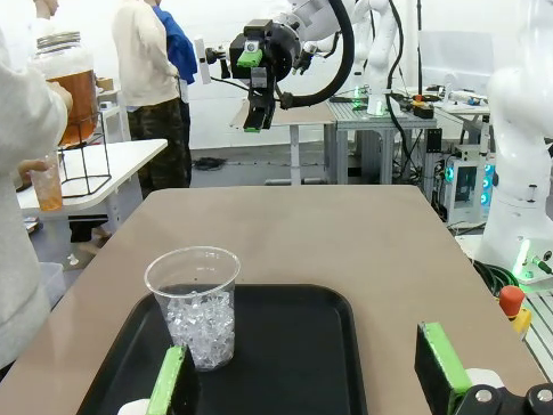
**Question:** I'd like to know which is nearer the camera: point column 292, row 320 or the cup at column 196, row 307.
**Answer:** the cup at column 196, row 307

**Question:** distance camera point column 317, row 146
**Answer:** 3.69m

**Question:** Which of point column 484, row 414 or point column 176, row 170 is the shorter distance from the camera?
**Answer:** point column 484, row 414

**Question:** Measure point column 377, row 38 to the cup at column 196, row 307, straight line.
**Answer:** 2.16m

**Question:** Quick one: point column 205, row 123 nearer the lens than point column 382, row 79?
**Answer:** no

